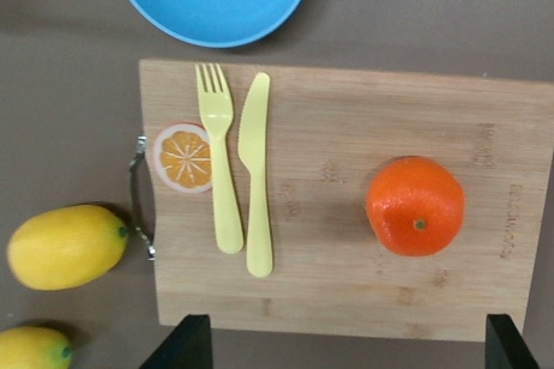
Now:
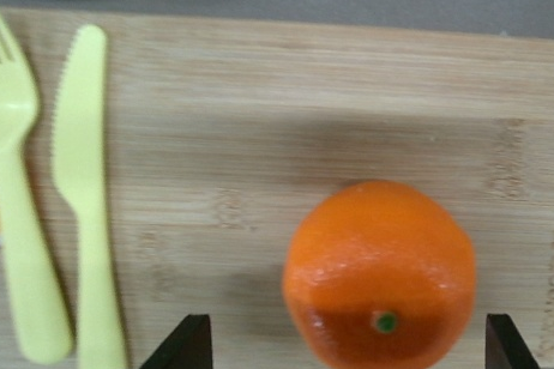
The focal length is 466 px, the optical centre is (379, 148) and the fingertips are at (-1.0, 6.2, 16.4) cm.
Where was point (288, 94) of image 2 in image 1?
[365, 109]
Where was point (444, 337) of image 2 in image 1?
[448, 234]
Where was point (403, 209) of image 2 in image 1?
[428, 171]
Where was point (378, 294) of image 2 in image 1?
[416, 211]
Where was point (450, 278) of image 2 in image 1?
[451, 205]
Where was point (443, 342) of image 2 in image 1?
[447, 236]
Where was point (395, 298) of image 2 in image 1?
[424, 214]
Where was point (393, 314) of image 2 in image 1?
[424, 221]
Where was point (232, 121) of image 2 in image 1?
[334, 123]
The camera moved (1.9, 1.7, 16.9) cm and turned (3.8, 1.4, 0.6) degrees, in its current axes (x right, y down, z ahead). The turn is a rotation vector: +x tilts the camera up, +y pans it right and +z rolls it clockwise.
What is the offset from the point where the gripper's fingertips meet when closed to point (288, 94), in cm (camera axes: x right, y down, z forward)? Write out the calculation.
In image 1: (365, 109)
Lens distortion: small
Corrected for the turn = (365, 109) rotated by (-3.8, -1.4, -0.6) degrees = (353, 140)
Disparity in x = 353 - 288 = 65 px
Pixels from centre = 353 - 379 = -26 px
Depth = (focal length × move right - pixels from centre × move ahead) / disparity = (466 × 1.9 - (-26) × 16.9) / 65 = (885.4 - (-439.4)) / 65 = 1324.8 / 65 = 20.4 cm
Right of the camera = (x - centre x) × depth / focal length = (288 - 379) × 20.4 / 466 = -4.0 cm
Down from the camera = (y - centre y) × depth / focal length = (94 - 148) × 20.4 / 466 = -2.4 cm
From the fingertips = (right, down, depth) - fingertips = (-4.0, -2.4, 20.4) - (-1.0, 6.2, 16.4) = (-3.0, -8.6, 4.0) cm
Between the fingers? no
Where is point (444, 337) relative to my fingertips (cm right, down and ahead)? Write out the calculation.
In image 1: (448, 234)
Lens distortion: small
Corrected for the turn = (448, 234) rotated by (-3.8, -1.4, -0.6) degrees = (438, 265)
Disparity in y = 265 - 337 = -72 px
Pixels from centre = 265 - 148 = 117 px
Depth = (focal length × move down - pixels from centre × move ahead) / disparity = (466 × 1.7 - 117 × 16.9) / (-72) = (792.2 - 1977.3) / (-72) = -1185.1 / (-72) = 16.5 cm
Right of the camera = (x - centre x) × depth / focal length = (444 - 379) × 16.5 / 466 = 2.3 cm
Down from the camera = (y - centre y) × depth / focal length = (337 - 148) × 16.5 / 466 = 6.7 cm
From the fingertips = (right, down, depth) - fingertips = (2.3, 6.7, 16.5) - (-1.0, 6.2, 16.4) = (3.3, 0.5, 0.1) cm
Between the fingers? maybe
